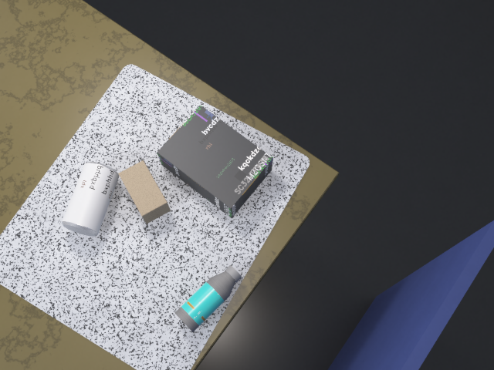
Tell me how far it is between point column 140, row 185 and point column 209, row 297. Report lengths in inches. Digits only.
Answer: 9.2
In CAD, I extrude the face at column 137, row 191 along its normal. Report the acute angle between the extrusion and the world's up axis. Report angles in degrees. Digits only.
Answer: 0
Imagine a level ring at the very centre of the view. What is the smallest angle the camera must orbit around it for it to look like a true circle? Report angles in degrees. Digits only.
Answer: 19
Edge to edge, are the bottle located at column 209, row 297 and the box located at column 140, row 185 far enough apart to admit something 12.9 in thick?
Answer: no
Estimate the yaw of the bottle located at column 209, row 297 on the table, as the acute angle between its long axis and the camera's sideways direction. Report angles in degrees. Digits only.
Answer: 45
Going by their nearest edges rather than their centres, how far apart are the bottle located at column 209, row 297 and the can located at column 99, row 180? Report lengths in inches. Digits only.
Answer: 7.8
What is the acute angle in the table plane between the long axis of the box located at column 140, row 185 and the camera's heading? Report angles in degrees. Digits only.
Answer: 31
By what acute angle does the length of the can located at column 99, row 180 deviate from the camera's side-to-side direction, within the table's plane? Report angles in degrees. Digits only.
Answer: 75
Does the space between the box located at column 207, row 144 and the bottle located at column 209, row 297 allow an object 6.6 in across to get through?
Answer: no
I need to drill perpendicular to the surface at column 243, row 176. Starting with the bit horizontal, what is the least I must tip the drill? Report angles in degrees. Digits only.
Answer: 90
